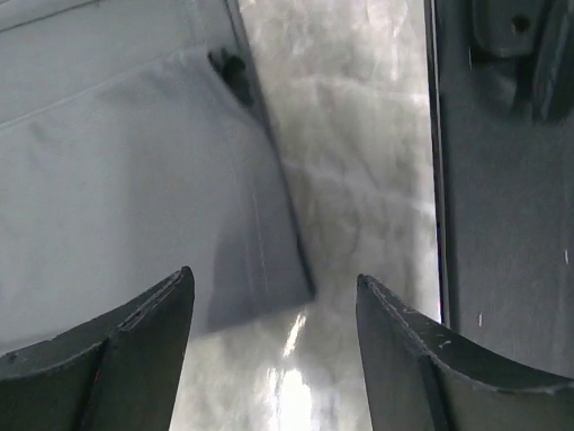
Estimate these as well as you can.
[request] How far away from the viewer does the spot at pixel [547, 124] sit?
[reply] I'd say 15.5 cm.
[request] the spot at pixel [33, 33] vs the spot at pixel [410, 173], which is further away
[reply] The spot at pixel [33, 33] sits farther back.
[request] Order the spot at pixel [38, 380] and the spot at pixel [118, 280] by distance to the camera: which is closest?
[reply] That's the spot at pixel [38, 380].
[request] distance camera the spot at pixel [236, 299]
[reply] The depth is 17.9 cm.
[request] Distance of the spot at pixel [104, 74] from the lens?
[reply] 19.5 cm, roughly.
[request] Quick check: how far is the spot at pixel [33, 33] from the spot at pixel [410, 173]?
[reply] Roughly 17.9 cm.
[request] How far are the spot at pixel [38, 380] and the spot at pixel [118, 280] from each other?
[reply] It comes to 13.5 cm.
